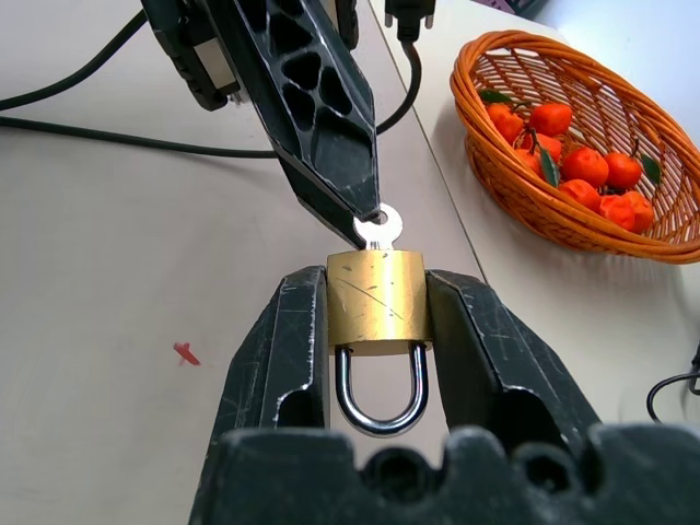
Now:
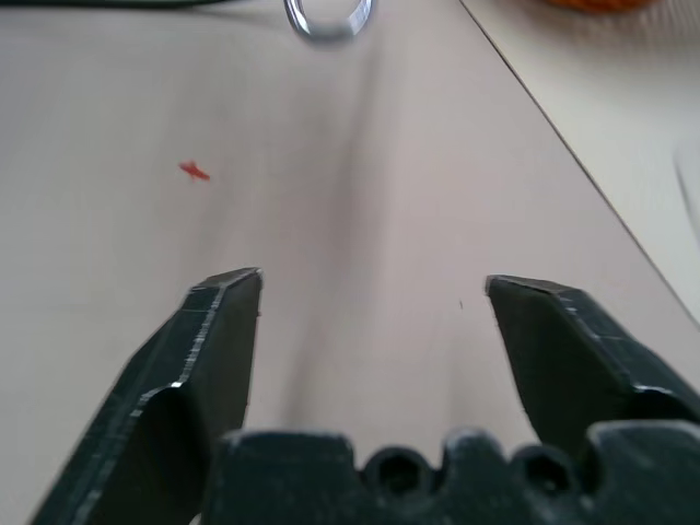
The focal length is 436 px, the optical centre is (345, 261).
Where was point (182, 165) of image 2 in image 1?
[177, 346]
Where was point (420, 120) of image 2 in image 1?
hidden
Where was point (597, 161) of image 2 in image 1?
hidden
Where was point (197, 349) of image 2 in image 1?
on the gripper
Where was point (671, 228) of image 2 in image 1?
hidden
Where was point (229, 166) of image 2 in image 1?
[219, 357]
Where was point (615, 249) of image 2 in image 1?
hidden
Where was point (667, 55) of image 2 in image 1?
[624, 297]
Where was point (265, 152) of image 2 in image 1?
hidden
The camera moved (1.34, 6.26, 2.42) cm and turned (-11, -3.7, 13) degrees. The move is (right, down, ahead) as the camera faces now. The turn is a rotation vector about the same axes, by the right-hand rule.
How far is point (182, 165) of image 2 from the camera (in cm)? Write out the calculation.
In image 1: (177, 346)
Lens distortion: small
With the camera's turn undone = (177, 346) rotated by (11, 3.7, -13) degrees = (225, 292)
Parallax in y = 292 − 165 = 127 px
Pixels from centre = 292 − 261 = 31 px
Depth = (focal length × move down − pixels from centre × move ahead) / parallax = (436 × 6.26 − 31 × 2.42) / 127 = (2729.36 − 75.02) / 127 = 2654.34 / 127 = 20.9 cm
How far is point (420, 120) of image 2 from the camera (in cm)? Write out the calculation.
In image 1: hidden, so can't triangulate
Depth by eye ≈ 25.0 cm
